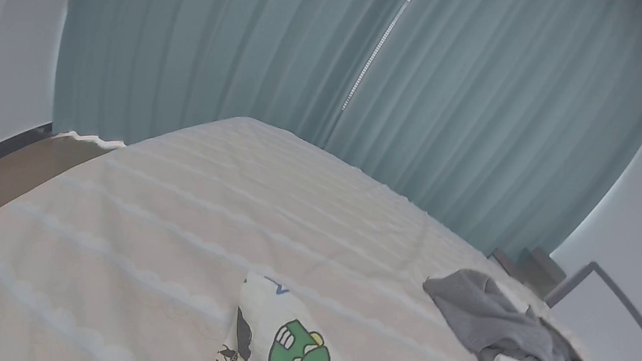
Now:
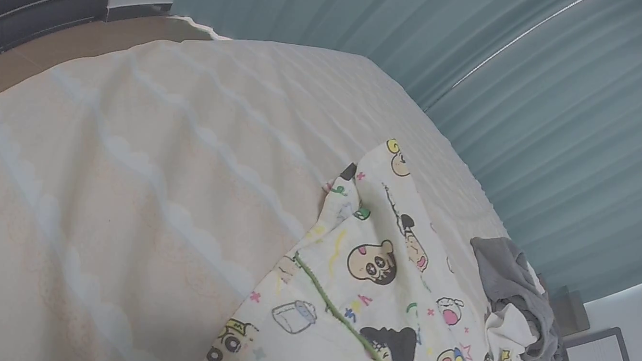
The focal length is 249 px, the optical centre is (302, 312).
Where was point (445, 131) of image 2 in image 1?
[351, 157]
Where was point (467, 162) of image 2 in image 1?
[384, 178]
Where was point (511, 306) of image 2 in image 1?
[502, 358]
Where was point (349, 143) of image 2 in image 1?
[218, 264]
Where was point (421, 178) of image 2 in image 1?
[337, 246]
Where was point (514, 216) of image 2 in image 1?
[450, 208]
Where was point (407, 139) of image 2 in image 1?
[307, 198]
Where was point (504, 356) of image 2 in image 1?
out of view
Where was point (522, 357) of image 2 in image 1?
out of view
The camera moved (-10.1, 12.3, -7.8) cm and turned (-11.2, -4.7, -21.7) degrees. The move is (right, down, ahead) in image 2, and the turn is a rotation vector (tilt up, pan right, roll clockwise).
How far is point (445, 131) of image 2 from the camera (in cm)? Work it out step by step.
In image 1: (351, 157)
Lens distortion: too large to triangulate
Depth ≈ 95.3 cm
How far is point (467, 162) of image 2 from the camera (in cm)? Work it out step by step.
In image 1: (384, 178)
Lens distortion: too large to triangulate
Depth ≈ 101.7 cm
